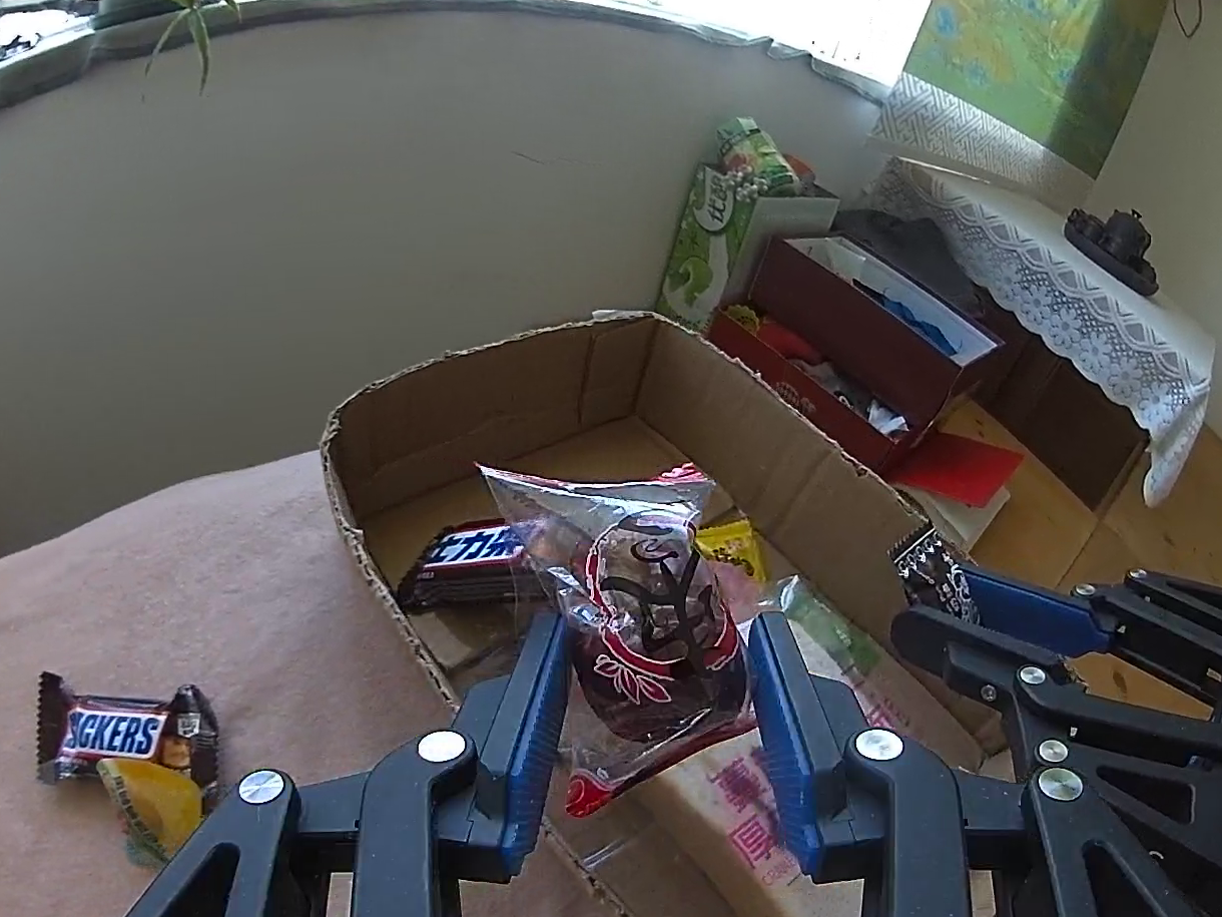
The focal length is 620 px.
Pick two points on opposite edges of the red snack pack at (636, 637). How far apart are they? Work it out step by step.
Real size: about 5.9 cm
Edges: (598, 484), (669, 766)
Apparent size = sqrt((669 - 598)^2 + (766 - 484)^2) = 291 px
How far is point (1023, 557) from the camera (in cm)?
71.8
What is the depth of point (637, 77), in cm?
61.2
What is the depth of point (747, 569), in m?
0.246
